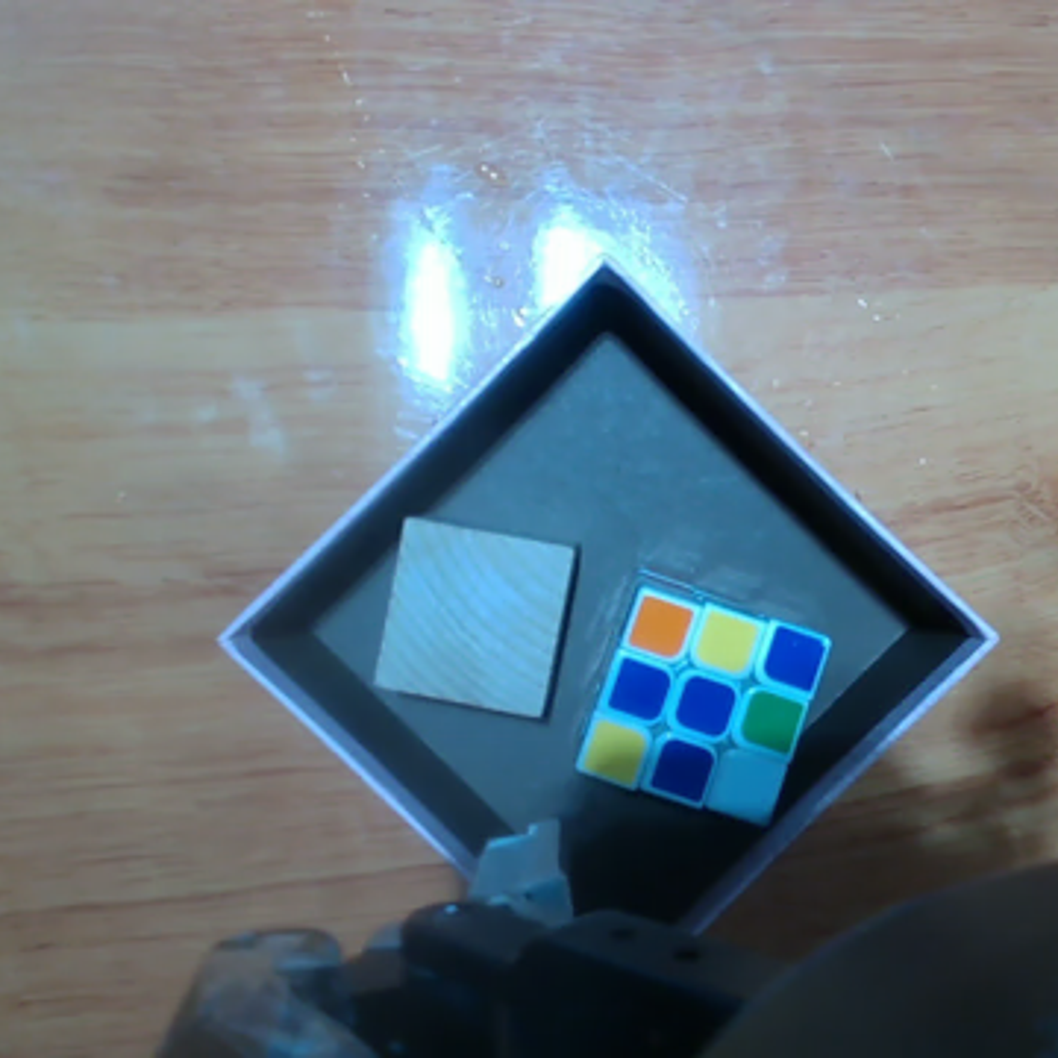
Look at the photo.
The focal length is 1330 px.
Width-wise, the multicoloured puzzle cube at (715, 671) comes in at 2.1 in.
